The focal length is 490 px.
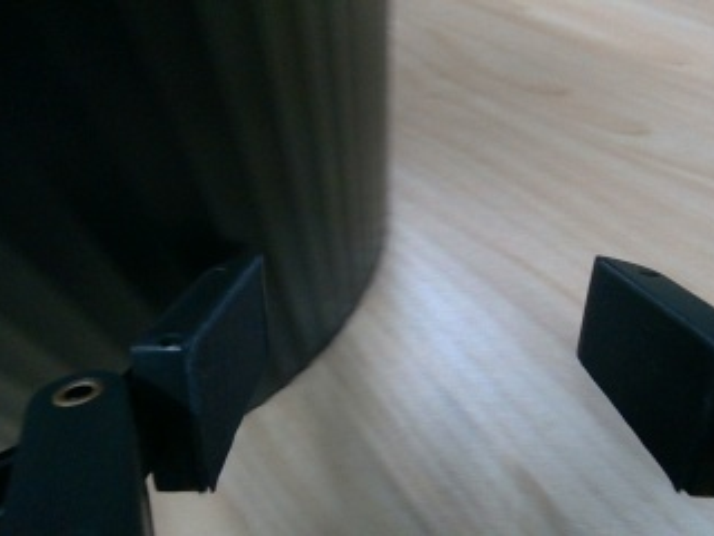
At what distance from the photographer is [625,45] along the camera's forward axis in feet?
0.82

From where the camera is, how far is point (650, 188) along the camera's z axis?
18.3cm

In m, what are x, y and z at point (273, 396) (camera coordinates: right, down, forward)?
(-0.025, 0.038, 0.145)

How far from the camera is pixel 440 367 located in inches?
5.71

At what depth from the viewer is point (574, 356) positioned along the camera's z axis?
14.3 cm

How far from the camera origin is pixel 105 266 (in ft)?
0.27

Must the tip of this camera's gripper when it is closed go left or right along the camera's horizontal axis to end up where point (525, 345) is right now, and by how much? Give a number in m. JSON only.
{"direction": "right", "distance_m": 0.039}

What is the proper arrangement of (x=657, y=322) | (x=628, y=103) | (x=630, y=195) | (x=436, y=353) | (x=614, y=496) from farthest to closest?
(x=628, y=103)
(x=630, y=195)
(x=436, y=353)
(x=614, y=496)
(x=657, y=322)

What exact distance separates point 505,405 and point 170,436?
97 millimetres

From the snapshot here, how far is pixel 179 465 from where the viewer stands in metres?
0.07

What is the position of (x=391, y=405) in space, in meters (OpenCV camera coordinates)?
(0.010, 0.039, 0.139)

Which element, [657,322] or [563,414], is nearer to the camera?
[657,322]

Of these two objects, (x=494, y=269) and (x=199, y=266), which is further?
(x=494, y=269)

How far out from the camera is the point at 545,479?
0.400ft

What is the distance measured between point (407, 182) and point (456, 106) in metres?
0.06

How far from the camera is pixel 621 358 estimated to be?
0.277 feet

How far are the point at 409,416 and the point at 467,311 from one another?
1.58 inches

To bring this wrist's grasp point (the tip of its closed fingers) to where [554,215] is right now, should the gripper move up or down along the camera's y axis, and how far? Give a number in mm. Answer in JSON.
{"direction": "up", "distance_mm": 28}

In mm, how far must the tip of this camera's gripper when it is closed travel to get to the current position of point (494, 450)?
49

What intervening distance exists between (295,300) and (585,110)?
0.18m

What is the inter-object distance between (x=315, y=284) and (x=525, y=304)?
0.07m

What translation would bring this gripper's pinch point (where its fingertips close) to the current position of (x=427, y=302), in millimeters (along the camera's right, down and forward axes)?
(10, 3, 49)

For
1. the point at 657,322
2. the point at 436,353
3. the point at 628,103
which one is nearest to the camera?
the point at 657,322

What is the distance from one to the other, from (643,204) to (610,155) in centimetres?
3.0

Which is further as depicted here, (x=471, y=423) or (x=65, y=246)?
(x=471, y=423)

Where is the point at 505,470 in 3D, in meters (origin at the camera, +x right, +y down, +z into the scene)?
(0.039, 0.053, 0.125)

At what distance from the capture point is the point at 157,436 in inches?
2.65
